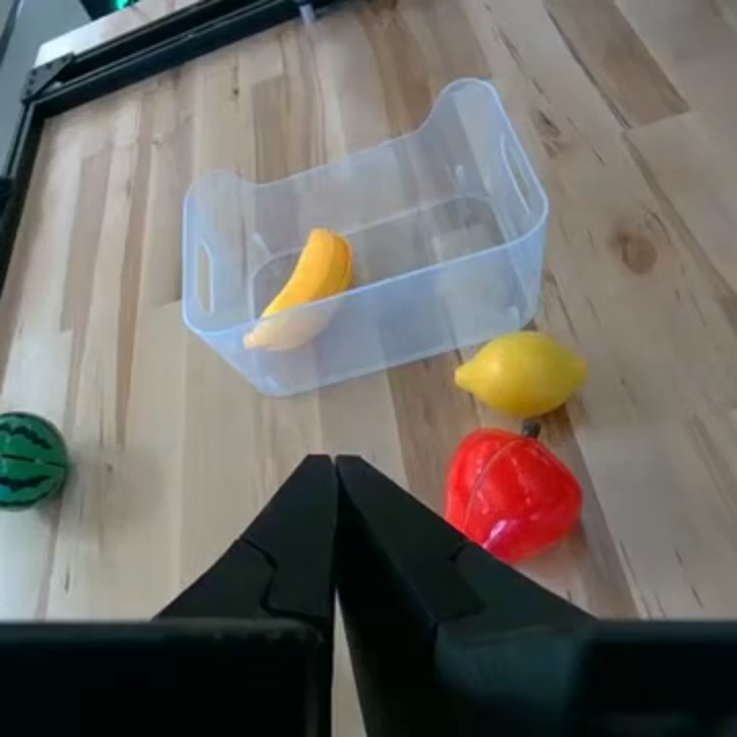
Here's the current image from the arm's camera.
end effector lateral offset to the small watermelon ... left 0.173 metres
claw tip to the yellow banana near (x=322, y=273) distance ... 0.311 metres
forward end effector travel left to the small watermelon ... 0.262 metres
